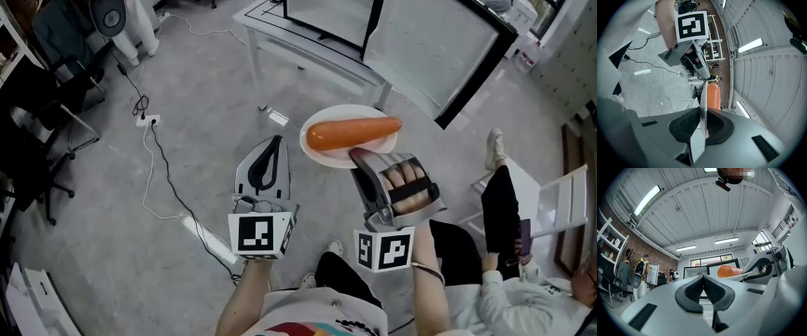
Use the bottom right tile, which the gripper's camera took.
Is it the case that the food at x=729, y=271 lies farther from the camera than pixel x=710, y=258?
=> no
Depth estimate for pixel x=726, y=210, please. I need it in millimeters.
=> 1307 mm
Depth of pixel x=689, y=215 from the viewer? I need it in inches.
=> 57.3 in
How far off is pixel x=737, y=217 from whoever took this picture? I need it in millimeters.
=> 1416 mm
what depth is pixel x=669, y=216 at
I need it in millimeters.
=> 1345 mm
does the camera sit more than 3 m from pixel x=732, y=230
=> no
